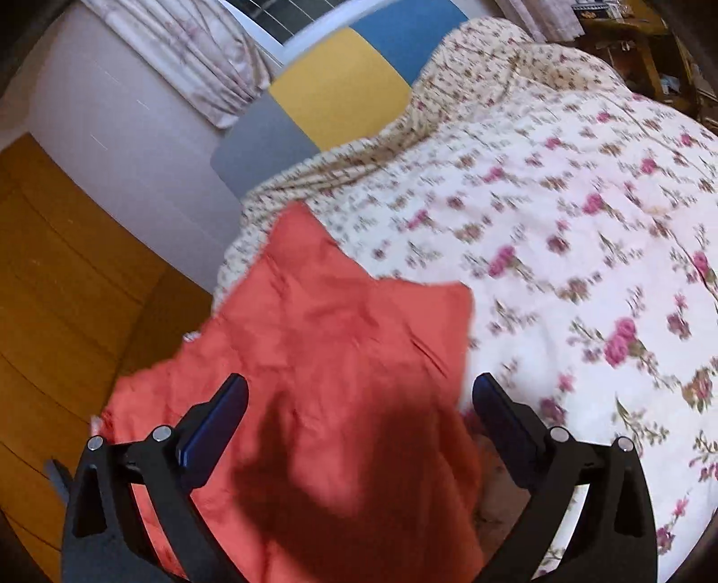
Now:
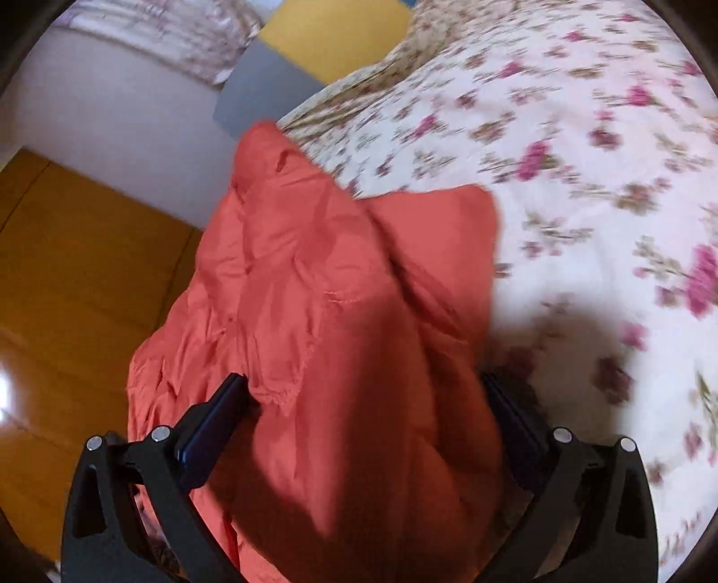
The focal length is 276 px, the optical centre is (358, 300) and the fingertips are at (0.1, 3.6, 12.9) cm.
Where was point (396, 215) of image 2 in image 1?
[401, 300]
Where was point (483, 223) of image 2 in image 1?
[463, 309]
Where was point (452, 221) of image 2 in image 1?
[444, 308]
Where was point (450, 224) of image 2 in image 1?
[443, 311]
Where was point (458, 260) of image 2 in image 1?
[446, 338]
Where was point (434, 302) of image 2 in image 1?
[430, 363]
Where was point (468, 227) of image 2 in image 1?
[454, 315]
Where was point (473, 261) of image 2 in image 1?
[456, 338]
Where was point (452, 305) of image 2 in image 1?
[441, 366]
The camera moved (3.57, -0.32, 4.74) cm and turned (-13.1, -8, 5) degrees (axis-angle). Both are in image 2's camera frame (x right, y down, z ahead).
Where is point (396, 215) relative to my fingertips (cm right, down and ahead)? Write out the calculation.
In image 1: (401, 300)
Lens distortion: small
With the camera's turn undone = (401, 300) rotated by (13.1, 8, -5) degrees = (441, 229)
Parallax in x = 441 - 396 = 45 px
Pixels from centre = 441 - 358 = 83 px
Depth = (focal length × move right - pixels from centre × move ahead) / parallax = (276 × 3.57 - 83 × 4.74) / 45 = (985.32 - 393.42) / 45 = 591.9 / 45 = 13.2 cm
Right of the camera = (x - centre x) × depth / focal length = (396 - 358) × 13.2 / 276 = 1.8 cm
Down from the camera = (y - centre y) × depth / focal length = (215 - 300) × 13.2 / 276 = -4.1 cm
Offset = (right, down, depth) - fingertips = (1.8, -4.1, 13.2) - (0.1, 3.6, 12.9) = (1.7, -7.7, 0.3) cm
Would closing now pinch that exact spot? no
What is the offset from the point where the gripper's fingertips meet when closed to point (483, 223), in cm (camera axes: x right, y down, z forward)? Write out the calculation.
In image 1: (463, 309)
Lens distortion: too large to triangulate
Estimated depth ≈ 13.0 cm
Right of the camera ≈ 6.5 cm
Down from the camera ≈ -4.0 cm
Offset = (right, down, depth) - fingertips = (6.5, -4.0, 13.0) - (0.1, 3.6, 12.9) = (6.4, -7.6, 0.1) cm
Would closing now pinch that exact spot? no
